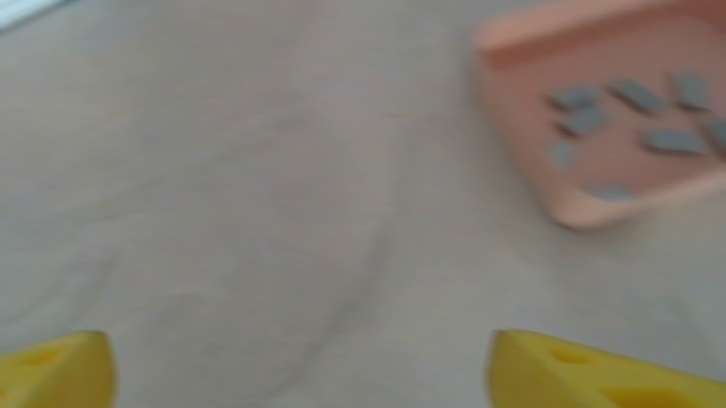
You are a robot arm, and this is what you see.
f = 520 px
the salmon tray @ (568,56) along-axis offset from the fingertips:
10 inches
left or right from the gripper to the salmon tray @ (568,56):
Right
